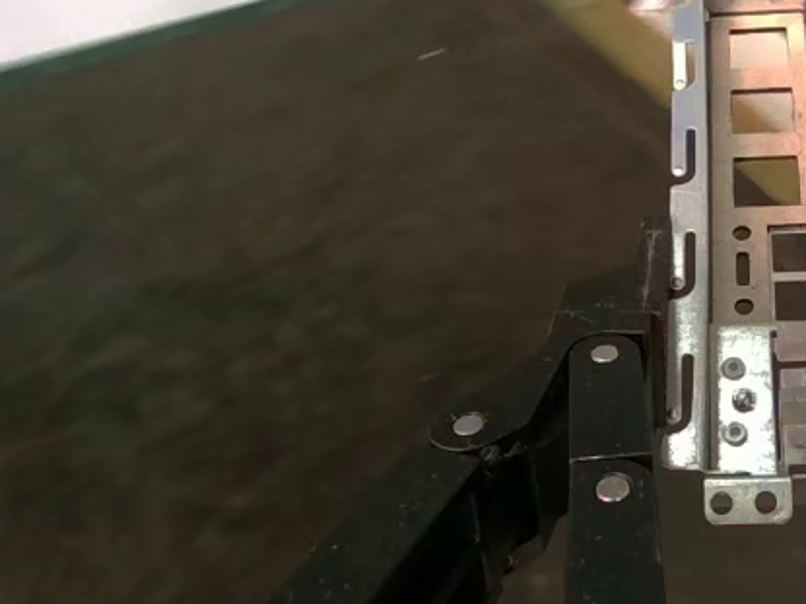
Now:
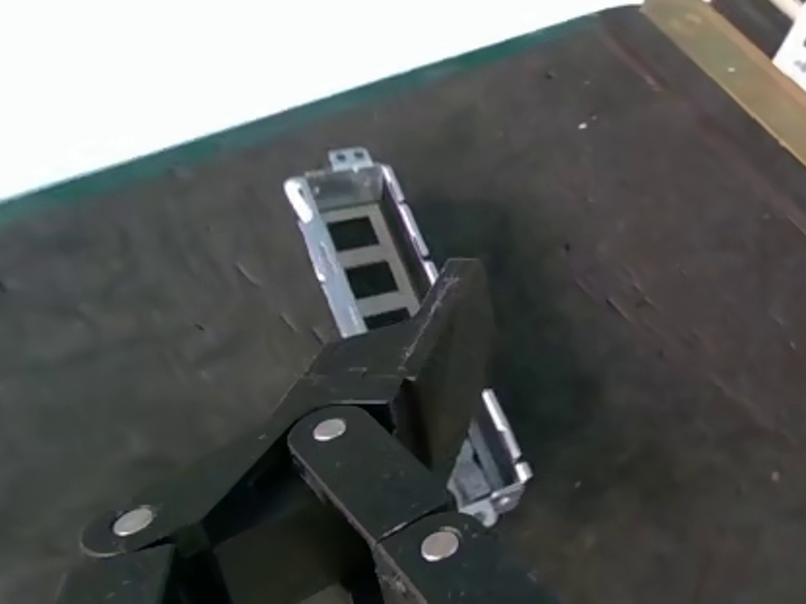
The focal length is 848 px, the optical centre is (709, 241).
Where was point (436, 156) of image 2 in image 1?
[277, 80]
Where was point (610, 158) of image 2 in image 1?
[460, 84]
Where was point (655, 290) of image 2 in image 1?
[507, 204]
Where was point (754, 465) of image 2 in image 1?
hidden
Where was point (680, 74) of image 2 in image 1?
[530, 7]
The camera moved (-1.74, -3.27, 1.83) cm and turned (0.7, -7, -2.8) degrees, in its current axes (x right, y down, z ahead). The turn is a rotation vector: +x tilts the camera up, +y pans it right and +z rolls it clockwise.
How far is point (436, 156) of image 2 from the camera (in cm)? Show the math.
Match in image 1: (277, 80)
Lens distortion: small
Corrected for the turn = (277, 80) rotated by (-0.7, 7, 2.8) degrees = (409, 81)
Disparity in y = 81 − 156 = -75 px
Pixels from centre = 81 − 241 = -160 px
Depth = (focal length × move down − pixels from centre × move ahead) / disparity = (848 × (-3.27) − (-160) × 1.83) / (-75) = (-2772.96 − (-292.8)) / (-75) = -2480.16 / (-75) = 33.1 cm
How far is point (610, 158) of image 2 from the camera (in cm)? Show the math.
Match in image 1: (460, 84)
Lens distortion: small
Corrected for the turn = (460, 84) rotated by (-0.7, 7, 2.8) degrees = (577, 90)
Disparity in y = 90 − 158 = -68 px
Pixels from centre = 90 − 241 = -151 px
Depth = (focal length × move down − pixels from centre × move ahead) / disparity = (848 × (-3.27) − (-151) × 1.83) / (-68) = (-2772.96 − (-276.33)) / (-68) = -2496.63 / (-68) = 36.7 cm
